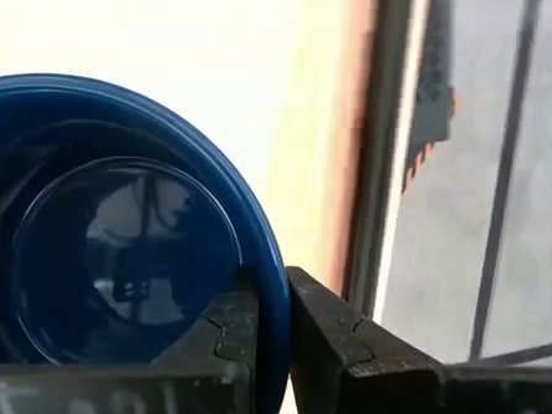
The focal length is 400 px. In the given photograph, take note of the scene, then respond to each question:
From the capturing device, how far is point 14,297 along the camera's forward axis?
133mm

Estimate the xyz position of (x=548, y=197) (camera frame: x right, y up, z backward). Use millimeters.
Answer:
(1171, 42, -1864)

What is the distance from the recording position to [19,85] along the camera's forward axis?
0.263 feet

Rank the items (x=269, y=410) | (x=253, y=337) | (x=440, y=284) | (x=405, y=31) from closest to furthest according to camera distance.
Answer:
(x=253, y=337) → (x=269, y=410) → (x=405, y=31) → (x=440, y=284)

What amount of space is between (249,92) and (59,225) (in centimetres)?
14.0

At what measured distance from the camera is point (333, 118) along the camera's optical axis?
28.0 cm

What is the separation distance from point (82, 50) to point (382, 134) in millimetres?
206

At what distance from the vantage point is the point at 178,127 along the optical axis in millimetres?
87

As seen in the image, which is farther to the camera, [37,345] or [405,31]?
[405,31]

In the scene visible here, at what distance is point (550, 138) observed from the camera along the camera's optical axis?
5.920 feet

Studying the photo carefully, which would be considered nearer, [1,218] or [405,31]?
[1,218]

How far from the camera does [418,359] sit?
0.206 feet

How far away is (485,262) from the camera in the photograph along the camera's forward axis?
5.726 ft

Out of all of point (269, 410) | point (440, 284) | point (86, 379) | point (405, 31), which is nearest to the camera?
point (86, 379)

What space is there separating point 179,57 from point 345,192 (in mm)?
153

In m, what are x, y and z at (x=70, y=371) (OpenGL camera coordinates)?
(-0.018, -0.014, -0.033)

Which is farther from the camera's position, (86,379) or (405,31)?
(405,31)

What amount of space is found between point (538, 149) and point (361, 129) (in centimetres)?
180.7

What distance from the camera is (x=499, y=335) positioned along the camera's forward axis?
186.3 cm

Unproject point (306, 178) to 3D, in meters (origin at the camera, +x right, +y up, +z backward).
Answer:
(0.019, 0.019, -0.273)

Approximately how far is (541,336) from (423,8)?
86.29 inches

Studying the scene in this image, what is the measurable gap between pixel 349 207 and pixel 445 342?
1663 mm

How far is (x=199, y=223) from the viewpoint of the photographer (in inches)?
5.84
